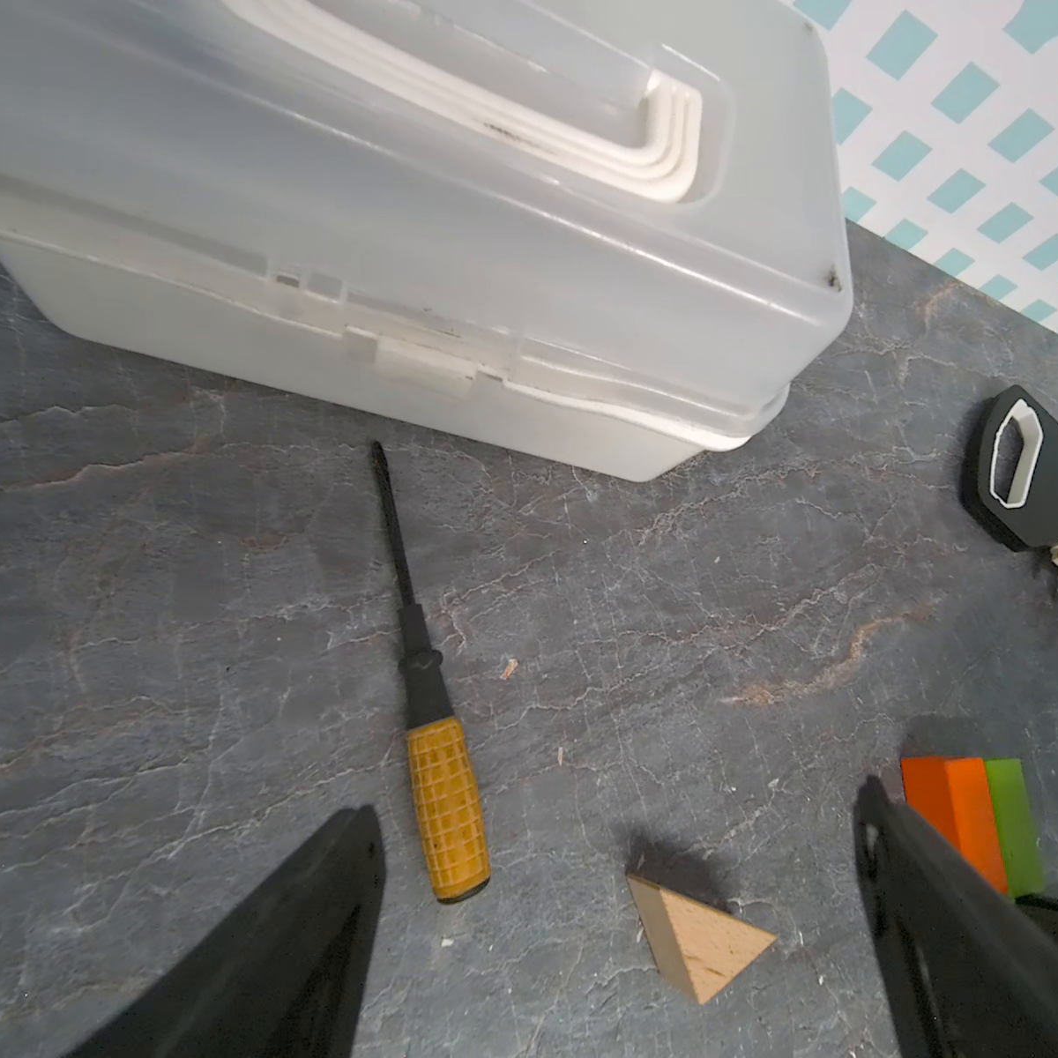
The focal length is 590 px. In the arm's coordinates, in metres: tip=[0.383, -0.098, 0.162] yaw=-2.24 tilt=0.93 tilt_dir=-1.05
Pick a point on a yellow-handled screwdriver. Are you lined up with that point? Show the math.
Yellow-handled screwdriver: pixel (446, 807)
Going straight down, the gripper lands at: (445, 802)
Offset right in the picture ≈ 0.000 m
Offset up in the picture ≈ -0.001 m
Picture right, in the arm's axes = (cos(yaw), sin(yaw)) = (cos(-2.24), sin(-2.24)) = (-0.620, -0.784)
Picture up, in the arm's axes = (-sin(yaw), cos(yaw)) = (0.784, -0.620)
Move = offset right × picture right + offset up × picture up = 0.000 × (-0.620, -0.784) + (-0.001) × (0.784, -0.620) = (-0.001, 0.001) m
Target = tip + move = (0.383, -0.098) + (-0.001, 0.001) = (0.382, -0.097) m
Distance to move = √((-0.001)² + 0.001²) = 0.001 m
Lined up (within 0.02 m)? 0.001 < 0.02, so yes
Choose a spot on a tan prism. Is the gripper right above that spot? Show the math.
Tan prism: pixel (698, 933)
Going straight down, the gripper lands at: (445, 802)
Offset right in the picture ≈ 0.096 m
Offset up in the picture ≈ -0.044 m
Picture right, in the arm's axes = (cos(yaw), sin(yaw)) = (cos(-2.24), sin(-2.24)) = (-0.620, -0.784)
Picture up, in the arm's axes = (-sin(yaw), cos(yaw)) = (0.784, -0.620)
Move = offset right × picture right + offset up × picture up = 0.096 × (-0.620, -0.784) + (-0.044) × (0.784, -0.620) = (-0.094, -0.048) m
Target = tip + move = (0.383, -0.098) + (-0.094, -0.048) = (0.289, -0.146) m
Distance to move = √((-0.094)² + (-0.048)²) = 0.106 m
Lined up (within 0.02 m)? 0.106 ≥ 0.02, so no
